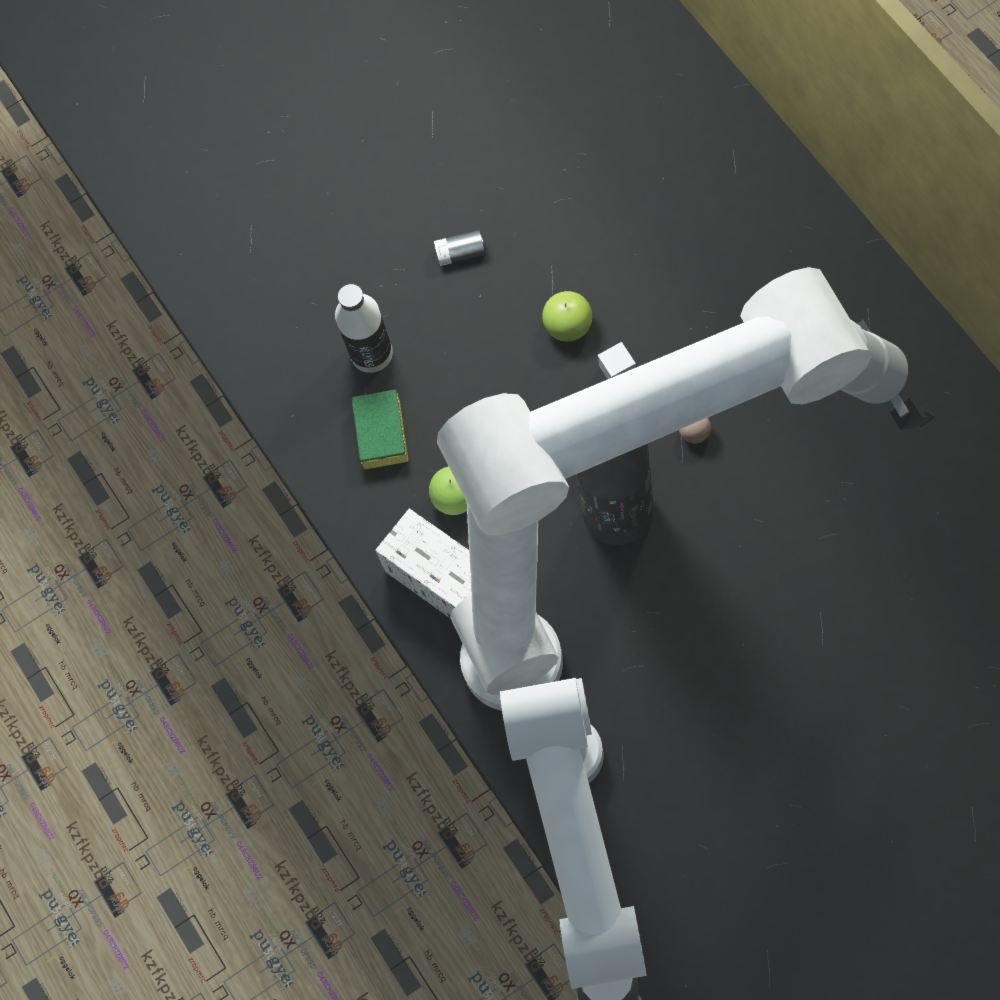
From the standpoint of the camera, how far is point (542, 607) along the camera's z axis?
252.4cm

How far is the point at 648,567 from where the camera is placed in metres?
2.529

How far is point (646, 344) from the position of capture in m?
2.637

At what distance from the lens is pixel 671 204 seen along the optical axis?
2.706 m

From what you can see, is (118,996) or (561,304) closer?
(561,304)

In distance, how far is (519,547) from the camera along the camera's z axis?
207.2 centimetres

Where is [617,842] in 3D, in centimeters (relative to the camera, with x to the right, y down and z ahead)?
(13.7, 39.9, 241.1)

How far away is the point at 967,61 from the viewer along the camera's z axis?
370.2cm

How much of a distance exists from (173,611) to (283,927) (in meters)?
0.570

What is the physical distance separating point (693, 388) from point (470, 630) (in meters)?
0.520

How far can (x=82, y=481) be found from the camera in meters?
3.579

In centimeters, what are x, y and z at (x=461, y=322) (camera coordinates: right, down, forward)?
(-5.0, -22.9, 267.5)

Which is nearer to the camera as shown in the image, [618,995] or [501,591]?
[618,995]

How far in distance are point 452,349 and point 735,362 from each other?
0.730 meters

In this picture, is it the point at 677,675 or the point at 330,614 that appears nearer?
the point at 677,675

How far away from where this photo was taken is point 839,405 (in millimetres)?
2580

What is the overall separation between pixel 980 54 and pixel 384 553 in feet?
5.896
